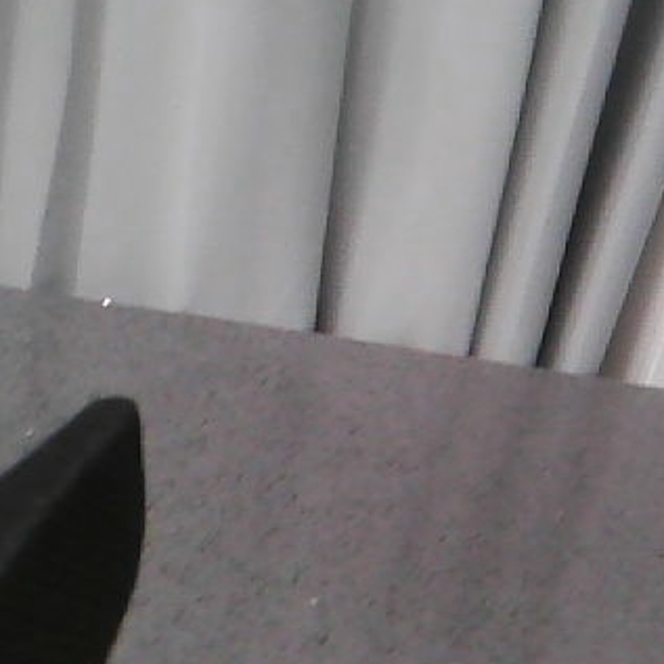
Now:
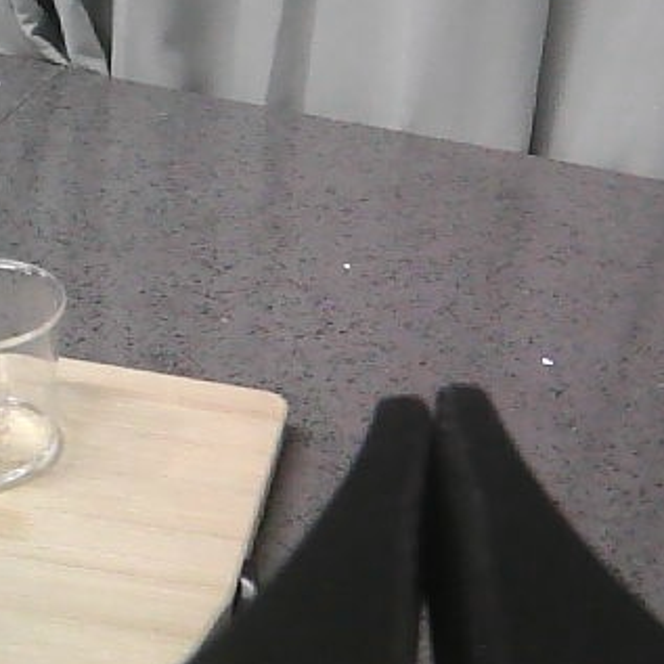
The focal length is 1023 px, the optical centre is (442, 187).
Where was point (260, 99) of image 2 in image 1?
[24, 281]
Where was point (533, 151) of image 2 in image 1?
[318, 329]
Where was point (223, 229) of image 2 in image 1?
out of view
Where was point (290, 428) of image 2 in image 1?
out of view
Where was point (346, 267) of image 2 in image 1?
hidden
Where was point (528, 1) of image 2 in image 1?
[310, 184]
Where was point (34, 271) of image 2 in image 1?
out of view
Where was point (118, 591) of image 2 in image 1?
out of view
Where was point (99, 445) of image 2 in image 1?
out of view
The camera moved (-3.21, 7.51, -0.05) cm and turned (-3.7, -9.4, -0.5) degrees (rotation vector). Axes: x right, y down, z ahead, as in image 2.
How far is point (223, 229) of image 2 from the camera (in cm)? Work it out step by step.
Match in image 1: out of view, so can't triangulate
Depth ≈ 54.7 cm
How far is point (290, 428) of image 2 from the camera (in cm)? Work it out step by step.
Match in image 1: out of view, so can't triangulate
Depth ≈ 41.6 cm
